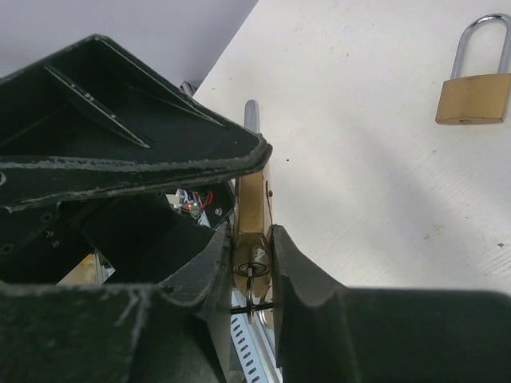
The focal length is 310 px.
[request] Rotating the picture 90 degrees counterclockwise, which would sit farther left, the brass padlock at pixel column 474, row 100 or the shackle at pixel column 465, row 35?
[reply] the shackle
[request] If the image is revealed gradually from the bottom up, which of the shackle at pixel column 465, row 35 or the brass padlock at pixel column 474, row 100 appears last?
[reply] the shackle
